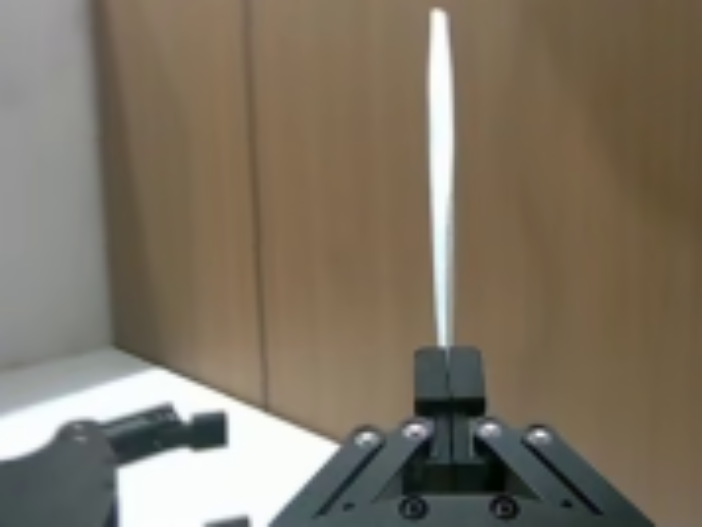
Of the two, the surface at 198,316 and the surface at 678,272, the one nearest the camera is the surface at 678,272.
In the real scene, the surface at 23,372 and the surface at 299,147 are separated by 440 mm, point to point.
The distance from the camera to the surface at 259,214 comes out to 613 mm.
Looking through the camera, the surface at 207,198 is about 672 mm away.
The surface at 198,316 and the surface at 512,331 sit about 397 mm from each other.
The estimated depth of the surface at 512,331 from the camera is 425 mm.
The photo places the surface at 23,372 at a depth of 774 mm.
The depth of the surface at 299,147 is 559 mm.
